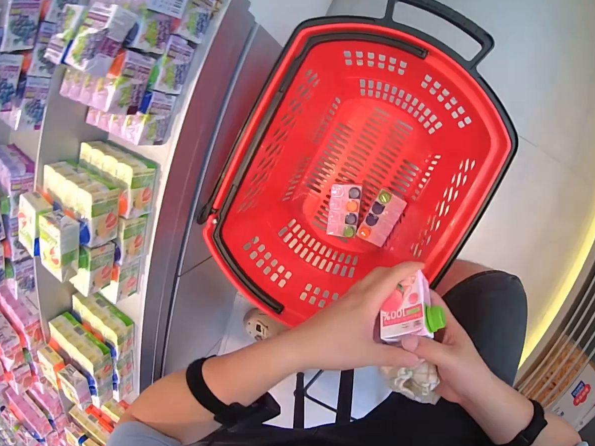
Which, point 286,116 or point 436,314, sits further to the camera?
point 286,116

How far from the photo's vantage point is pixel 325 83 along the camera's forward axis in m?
0.542

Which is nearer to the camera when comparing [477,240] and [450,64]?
[450,64]

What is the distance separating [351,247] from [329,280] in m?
0.170

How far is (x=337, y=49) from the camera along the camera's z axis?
0.453 meters

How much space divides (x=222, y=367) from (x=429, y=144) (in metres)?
0.682

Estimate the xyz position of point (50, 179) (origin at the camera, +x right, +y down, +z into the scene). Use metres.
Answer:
(-0.340, -0.059, 0.321)

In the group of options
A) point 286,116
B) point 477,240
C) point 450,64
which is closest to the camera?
point 450,64

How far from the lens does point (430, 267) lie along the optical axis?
1.421ft

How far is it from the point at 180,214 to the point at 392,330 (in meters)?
0.351

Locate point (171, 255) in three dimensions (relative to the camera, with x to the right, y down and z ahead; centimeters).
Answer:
(-21.1, 5.5, 48.7)

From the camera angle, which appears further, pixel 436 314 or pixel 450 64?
pixel 450 64

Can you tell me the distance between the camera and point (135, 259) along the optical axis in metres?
0.424

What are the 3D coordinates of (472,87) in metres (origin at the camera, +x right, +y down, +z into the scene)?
(0.251, -0.196, 0.363)

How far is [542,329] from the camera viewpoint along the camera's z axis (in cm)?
75.9

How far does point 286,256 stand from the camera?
0.653 m

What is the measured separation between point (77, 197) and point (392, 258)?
62.8 centimetres

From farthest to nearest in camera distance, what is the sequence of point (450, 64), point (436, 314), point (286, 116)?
1. point (286, 116)
2. point (450, 64)
3. point (436, 314)

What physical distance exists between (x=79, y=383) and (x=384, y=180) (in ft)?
2.605

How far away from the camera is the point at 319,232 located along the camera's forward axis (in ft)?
2.636

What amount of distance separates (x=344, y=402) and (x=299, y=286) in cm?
29.6

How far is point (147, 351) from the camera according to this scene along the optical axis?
507mm

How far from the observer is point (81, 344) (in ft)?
1.327
